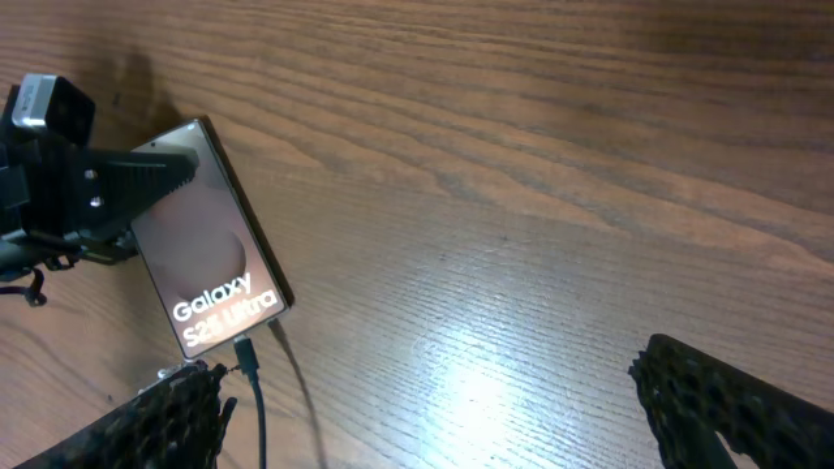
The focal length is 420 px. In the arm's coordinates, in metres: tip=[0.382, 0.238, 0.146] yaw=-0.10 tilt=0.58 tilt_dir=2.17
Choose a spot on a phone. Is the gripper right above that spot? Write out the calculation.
Phone: pixel (213, 271)
Where the gripper would land: (522, 297)
Gap right in the image ≈ -0.217 m
Gap up in the image ≈ 0.007 m
Image right, in the arm's axes = (cos(yaw), sin(yaw)) = (cos(-0.10), sin(-0.10)) = (0.995, -0.100)
Image up, in the arm's axes = (-sin(yaw), cos(yaw)) = (0.100, 0.995)
Move = gap right × image right + gap up × image up = -0.217 × (0.995, -0.100) + 0.007 × (0.100, 0.995) = (-0.215, 0.029) m
New position = tip + move = (0.382, 0.238) + (-0.215, 0.029) = (0.167, 0.267) m
Distance to move = √((-0.215)² + 0.029²) = 0.217 m
Lined up (within 0.02 m)? 0.217 ≥ 0.02, so no
